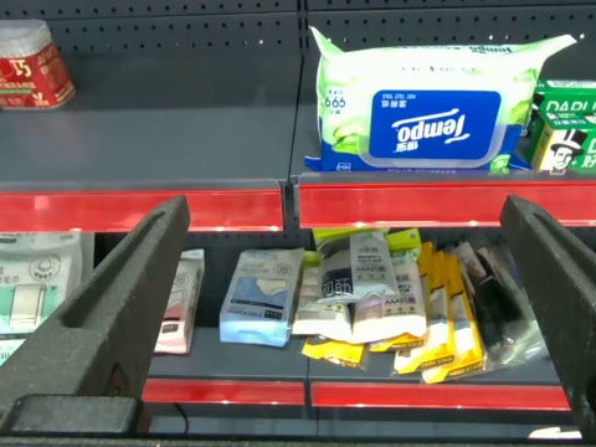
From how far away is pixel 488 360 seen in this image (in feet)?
1.979

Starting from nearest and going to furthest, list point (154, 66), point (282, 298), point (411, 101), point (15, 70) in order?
point (411, 101)
point (15, 70)
point (154, 66)
point (282, 298)

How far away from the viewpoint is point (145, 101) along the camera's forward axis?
490 millimetres

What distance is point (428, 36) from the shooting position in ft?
1.781

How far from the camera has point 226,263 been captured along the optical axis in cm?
80.4

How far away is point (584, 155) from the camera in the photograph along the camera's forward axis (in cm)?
32.4

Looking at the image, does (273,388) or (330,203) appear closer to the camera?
(330,203)

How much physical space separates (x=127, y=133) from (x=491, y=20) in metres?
0.469

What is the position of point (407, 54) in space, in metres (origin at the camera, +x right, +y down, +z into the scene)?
(0.077, -0.119, 0.285)

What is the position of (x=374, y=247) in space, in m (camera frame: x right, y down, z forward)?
(0.132, 0.041, 0.709)

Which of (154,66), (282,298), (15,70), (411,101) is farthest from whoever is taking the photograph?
(282,298)

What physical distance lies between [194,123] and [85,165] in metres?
0.115

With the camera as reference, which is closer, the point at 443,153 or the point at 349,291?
the point at 443,153

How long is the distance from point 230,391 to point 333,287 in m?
0.239

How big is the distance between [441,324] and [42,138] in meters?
0.581

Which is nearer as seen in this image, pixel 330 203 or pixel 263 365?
pixel 330 203

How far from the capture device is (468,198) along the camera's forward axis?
336 mm

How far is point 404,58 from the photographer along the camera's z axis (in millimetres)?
284

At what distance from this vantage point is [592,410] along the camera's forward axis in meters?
0.084

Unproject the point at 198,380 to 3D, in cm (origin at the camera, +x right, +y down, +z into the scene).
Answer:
(-16.1, 25.3, 67.0)

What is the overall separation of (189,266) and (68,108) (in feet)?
1.198

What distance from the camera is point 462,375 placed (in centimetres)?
60.4

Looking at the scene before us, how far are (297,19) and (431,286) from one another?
1.529ft
